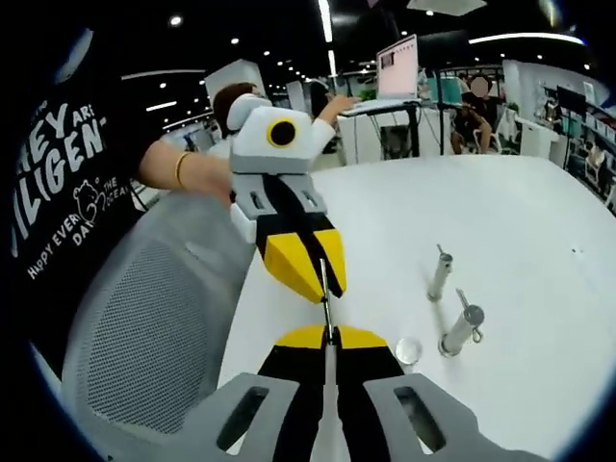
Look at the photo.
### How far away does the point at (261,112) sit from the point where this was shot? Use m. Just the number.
0.141

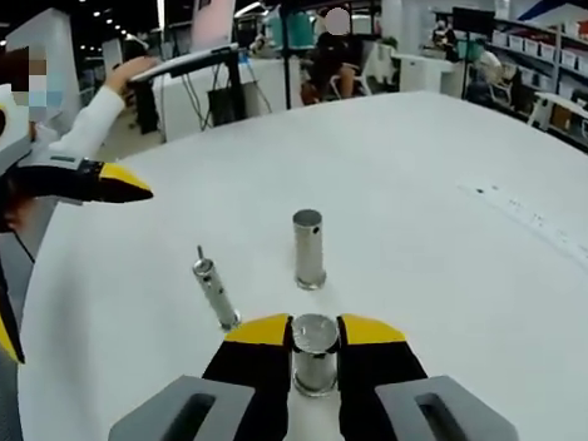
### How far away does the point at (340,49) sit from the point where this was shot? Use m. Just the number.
1.905

